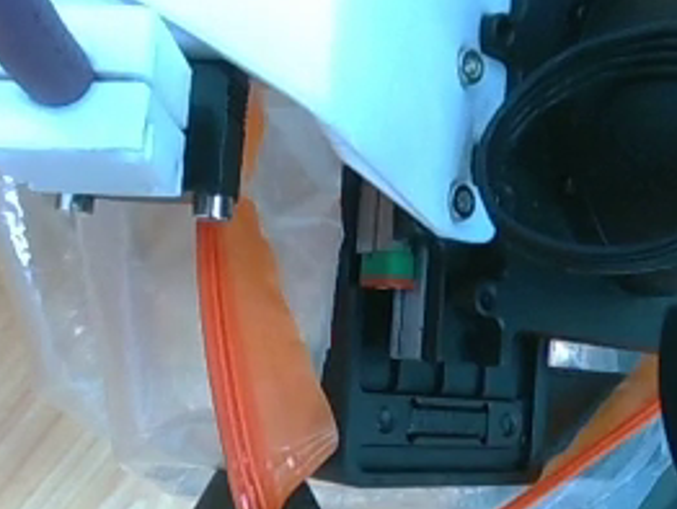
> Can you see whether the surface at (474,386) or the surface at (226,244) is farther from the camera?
surface at (474,386)
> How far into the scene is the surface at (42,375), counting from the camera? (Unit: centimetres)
28
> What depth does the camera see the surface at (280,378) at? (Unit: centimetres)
13
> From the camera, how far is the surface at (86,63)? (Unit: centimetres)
11
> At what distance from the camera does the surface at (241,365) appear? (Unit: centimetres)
13
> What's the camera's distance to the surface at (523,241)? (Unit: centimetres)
15
